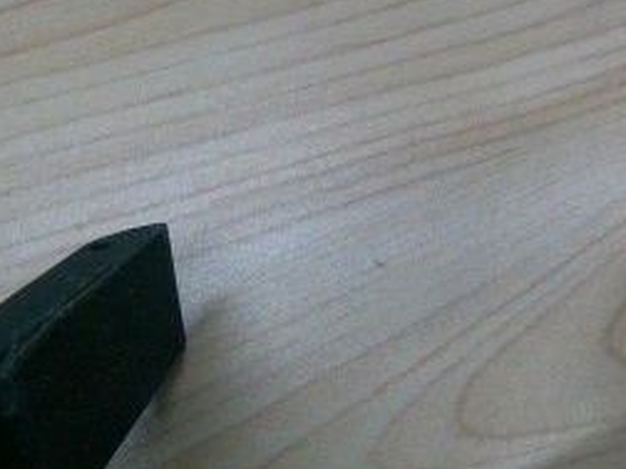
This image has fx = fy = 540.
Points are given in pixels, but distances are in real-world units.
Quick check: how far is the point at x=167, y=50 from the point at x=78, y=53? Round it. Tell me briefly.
approx 2 cm
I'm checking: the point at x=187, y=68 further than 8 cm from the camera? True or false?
true
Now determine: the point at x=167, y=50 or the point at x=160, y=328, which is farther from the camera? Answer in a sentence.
The point at x=167, y=50 lies farther out.
